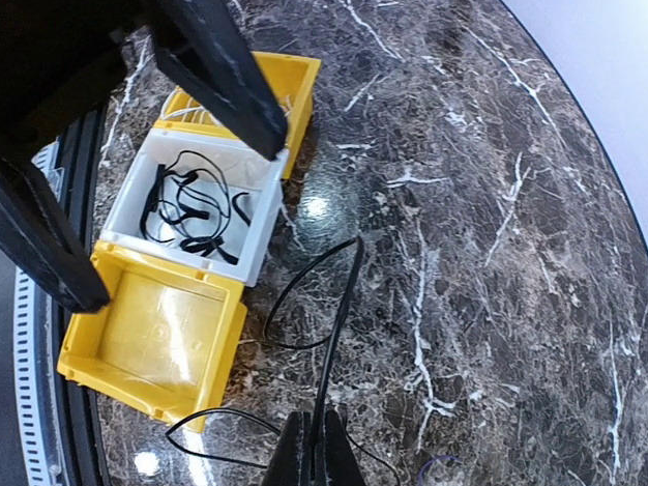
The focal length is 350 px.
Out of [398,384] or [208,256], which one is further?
[208,256]

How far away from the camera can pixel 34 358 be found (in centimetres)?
29.5

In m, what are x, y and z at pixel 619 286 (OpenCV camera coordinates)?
(0.373, 0.053, 0.338)

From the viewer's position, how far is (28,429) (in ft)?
0.871

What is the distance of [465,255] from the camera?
0.349 meters

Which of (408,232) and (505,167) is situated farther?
(505,167)

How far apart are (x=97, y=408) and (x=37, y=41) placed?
1.149 ft

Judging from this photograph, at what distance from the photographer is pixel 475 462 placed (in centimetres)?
27.7

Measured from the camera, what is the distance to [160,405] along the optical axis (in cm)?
22.7

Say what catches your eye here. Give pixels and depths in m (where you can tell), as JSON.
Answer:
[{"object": "desk", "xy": [487, 255], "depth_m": 0.350}, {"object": "loose black cable", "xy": [345, 299]}]

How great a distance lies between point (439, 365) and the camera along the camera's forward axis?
1.022 ft

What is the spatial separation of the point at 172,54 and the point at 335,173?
0.947 feet

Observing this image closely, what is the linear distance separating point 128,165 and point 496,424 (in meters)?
0.500

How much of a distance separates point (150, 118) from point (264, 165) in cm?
21.8

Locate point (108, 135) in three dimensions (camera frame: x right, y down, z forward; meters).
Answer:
(-0.287, -0.145, 0.399)

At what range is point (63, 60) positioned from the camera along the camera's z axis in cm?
8.3

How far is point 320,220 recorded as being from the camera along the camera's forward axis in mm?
360
